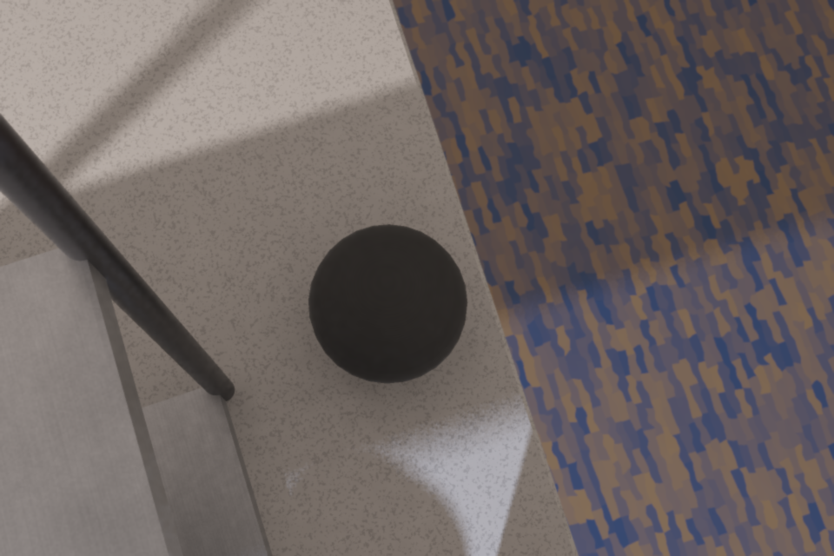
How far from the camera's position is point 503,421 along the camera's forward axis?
0.476m

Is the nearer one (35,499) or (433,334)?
(35,499)

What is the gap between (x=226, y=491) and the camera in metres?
0.450

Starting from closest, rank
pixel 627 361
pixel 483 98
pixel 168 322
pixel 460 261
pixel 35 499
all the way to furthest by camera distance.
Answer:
pixel 35 499, pixel 168 322, pixel 460 261, pixel 627 361, pixel 483 98

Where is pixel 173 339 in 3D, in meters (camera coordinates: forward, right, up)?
(0.365, -0.082, -0.021)

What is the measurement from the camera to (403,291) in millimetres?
424

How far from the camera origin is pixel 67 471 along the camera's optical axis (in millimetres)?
259

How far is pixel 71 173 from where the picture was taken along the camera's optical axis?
508 millimetres

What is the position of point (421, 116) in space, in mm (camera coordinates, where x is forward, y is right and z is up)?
(516, 2, 77)

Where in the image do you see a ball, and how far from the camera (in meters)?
(387, 303), 0.423 meters

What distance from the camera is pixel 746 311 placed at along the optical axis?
139.1cm

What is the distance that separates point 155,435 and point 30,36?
212 millimetres

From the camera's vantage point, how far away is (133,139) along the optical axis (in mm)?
513

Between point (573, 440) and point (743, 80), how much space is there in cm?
55.3

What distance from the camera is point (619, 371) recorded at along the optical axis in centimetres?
136.9

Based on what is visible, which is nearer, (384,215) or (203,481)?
(203,481)

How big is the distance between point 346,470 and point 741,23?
122.4 cm

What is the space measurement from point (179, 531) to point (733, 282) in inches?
42.78
